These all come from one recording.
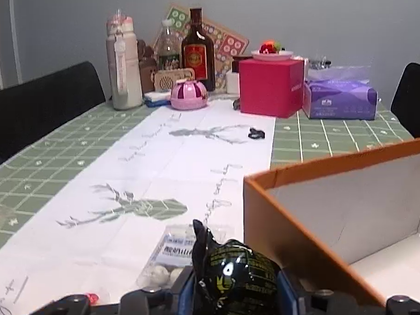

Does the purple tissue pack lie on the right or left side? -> right
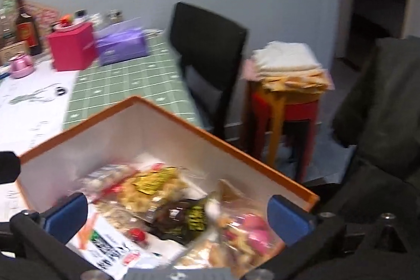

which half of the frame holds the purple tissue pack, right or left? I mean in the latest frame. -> left
